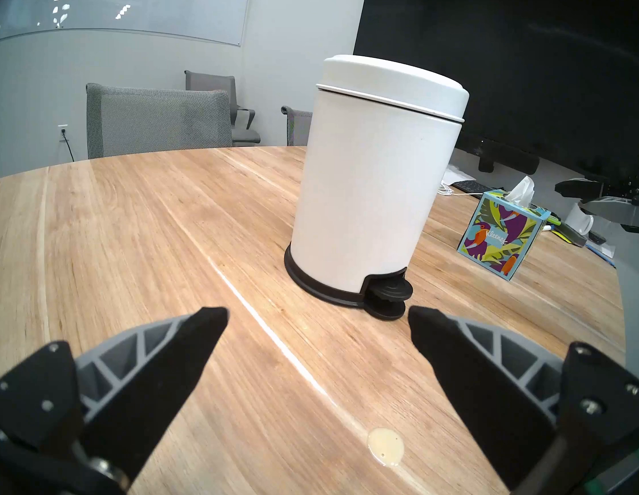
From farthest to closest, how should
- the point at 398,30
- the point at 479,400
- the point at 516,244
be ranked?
the point at 398,30
the point at 516,244
the point at 479,400

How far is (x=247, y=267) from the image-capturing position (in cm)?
37.6

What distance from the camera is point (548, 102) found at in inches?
33.47

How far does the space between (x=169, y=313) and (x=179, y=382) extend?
23.9 cm

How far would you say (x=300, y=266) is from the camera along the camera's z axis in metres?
0.365

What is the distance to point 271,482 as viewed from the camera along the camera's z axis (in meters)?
0.175

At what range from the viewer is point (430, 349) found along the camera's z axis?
0.096 metres

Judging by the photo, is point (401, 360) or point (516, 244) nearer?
point (401, 360)

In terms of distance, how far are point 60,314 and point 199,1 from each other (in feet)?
8.661

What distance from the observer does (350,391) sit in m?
0.250

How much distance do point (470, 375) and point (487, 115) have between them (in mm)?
1269

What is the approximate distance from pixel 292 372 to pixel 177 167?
1.950 ft

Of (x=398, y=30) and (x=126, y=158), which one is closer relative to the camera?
(x=126, y=158)

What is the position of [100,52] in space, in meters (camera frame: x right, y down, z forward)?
(-1.579, -1.384, 1.570)

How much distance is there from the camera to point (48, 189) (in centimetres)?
44.2

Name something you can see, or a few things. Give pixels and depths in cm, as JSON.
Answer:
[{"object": "white tissue", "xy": [523, 191], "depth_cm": 44.9}, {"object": "colourful tissue box", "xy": [501, 229], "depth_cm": 47.2}, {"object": "paler glossy blob", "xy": [385, 445], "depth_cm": 21.2}]

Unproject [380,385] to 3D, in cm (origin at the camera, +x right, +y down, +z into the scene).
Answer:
(5.8, 13.3, 26.1)

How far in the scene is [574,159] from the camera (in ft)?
2.741
